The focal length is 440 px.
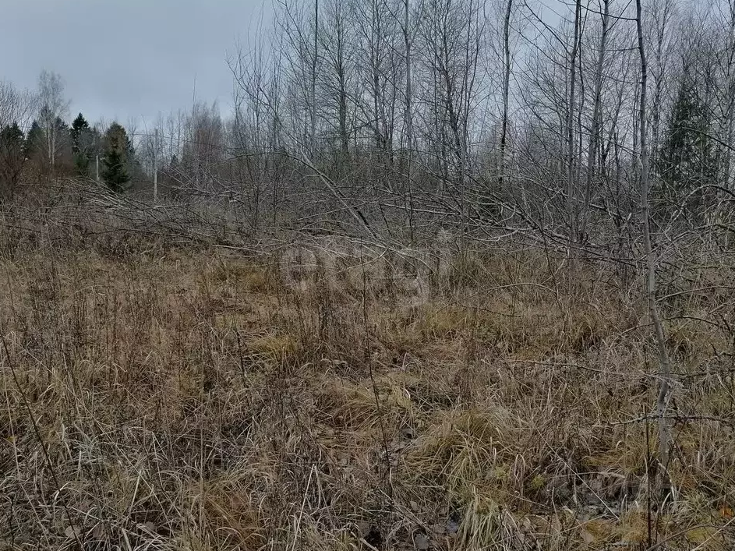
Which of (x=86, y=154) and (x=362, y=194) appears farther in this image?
(x=86, y=154)

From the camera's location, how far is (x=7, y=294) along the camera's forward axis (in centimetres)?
385

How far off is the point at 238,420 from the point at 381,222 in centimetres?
448

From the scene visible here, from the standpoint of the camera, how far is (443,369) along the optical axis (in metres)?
2.94

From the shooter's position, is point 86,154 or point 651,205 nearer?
point 651,205

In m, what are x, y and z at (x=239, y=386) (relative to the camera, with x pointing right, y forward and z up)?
(-0.78, 2.66, -0.67)

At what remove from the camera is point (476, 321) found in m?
3.60

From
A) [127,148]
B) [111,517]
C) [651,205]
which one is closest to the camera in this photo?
[111,517]

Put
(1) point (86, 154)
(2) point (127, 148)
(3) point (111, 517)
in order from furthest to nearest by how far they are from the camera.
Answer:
(1) point (86, 154)
(2) point (127, 148)
(3) point (111, 517)

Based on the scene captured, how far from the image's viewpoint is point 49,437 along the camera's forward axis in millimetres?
2106

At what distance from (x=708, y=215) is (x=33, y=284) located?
5.97 meters

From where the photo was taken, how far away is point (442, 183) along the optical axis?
6229 millimetres

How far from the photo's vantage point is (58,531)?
163 centimetres

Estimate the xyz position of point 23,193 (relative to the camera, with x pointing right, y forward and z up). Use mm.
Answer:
(-5969, 7534, 1425)

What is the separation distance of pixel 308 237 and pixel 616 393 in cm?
444

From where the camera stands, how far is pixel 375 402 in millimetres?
2581

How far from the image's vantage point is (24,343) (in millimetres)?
2873

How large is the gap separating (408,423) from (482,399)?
17.5 inches

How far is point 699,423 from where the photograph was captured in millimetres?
2119

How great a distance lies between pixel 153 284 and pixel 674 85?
13.4 m

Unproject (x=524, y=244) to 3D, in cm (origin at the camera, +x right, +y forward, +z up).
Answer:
(197, 547, 39)

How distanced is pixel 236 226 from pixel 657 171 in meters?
6.12

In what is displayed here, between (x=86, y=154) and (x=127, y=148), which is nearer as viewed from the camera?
(x=127, y=148)
